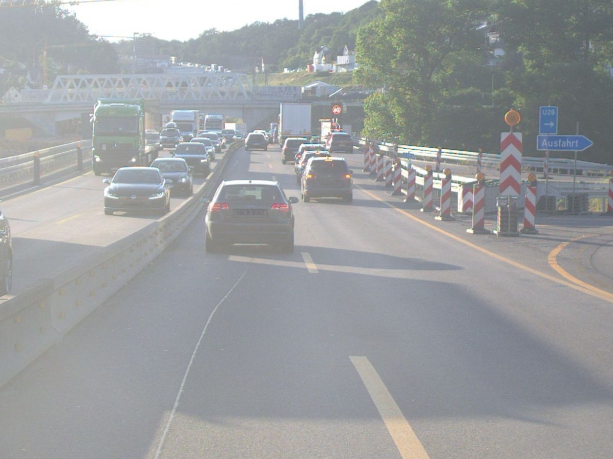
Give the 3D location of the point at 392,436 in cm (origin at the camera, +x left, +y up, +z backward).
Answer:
(-53, -126, -1027)

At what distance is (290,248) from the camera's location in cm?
3191

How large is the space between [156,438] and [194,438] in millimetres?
227

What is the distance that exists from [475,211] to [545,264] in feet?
64.6

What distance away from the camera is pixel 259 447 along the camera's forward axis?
9875 millimetres

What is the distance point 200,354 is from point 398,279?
1122 cm

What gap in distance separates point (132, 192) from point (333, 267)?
23.0m

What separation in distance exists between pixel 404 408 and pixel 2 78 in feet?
88.6

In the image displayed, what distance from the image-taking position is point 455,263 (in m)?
30.3

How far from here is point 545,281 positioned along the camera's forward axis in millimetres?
25970

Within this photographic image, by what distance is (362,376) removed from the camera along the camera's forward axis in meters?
13.5

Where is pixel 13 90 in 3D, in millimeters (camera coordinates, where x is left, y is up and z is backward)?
(6844, 3235, -39049)

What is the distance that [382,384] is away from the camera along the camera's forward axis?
42.3 feet

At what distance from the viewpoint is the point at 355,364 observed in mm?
14240

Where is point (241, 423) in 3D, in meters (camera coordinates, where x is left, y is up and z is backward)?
(0.42, -1.25, -10.80)

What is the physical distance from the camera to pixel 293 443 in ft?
32.8

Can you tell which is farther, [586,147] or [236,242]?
[586,147]

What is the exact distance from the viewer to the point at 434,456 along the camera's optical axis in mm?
9515

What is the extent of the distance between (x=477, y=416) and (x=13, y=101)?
28.8 m
